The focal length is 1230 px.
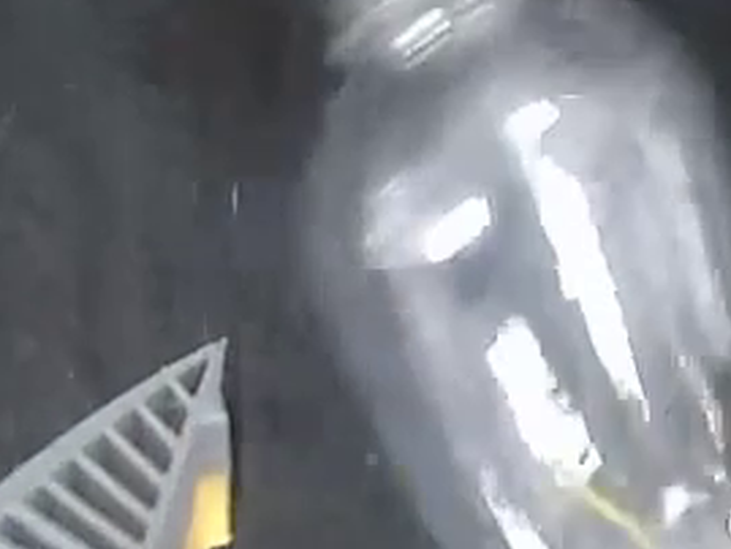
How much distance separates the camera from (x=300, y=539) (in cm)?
16.1

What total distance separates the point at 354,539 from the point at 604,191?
0.057 meters

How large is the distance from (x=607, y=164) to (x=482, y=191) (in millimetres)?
14

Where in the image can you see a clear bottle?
(547, 311)

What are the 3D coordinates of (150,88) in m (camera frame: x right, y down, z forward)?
(-0.024, -0.021, 0.139)

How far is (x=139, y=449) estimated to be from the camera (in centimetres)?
11.0

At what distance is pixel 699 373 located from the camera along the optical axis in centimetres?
14.3

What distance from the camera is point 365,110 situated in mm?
139

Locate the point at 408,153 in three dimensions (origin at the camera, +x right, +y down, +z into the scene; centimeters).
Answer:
(0.5, -1.4, 14.0)

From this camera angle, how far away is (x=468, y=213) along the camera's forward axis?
0.138 meters

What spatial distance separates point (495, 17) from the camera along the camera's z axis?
5.33 inches

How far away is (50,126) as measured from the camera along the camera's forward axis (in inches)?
5.54

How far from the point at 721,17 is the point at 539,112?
2.3cm

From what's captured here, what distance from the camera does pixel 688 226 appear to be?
140 mm
